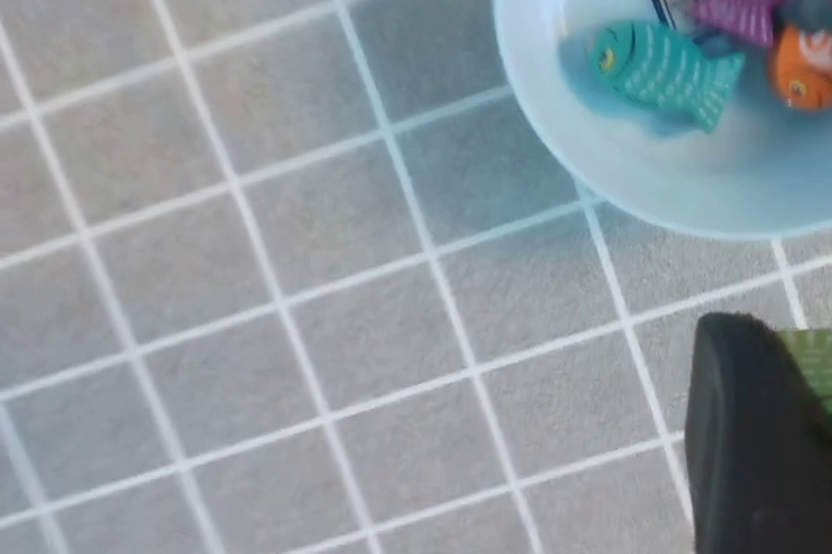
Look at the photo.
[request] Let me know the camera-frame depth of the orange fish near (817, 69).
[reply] Along the camera's viewing axis, the orange fish near (817, 69) is 24.4cm out.
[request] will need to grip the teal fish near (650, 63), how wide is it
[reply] Measured across, the teal fish near (650, 63) comes to 2.0cm.
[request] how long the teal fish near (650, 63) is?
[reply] Physically, the teal fish near (650, 63) is about 3.7cm in length.
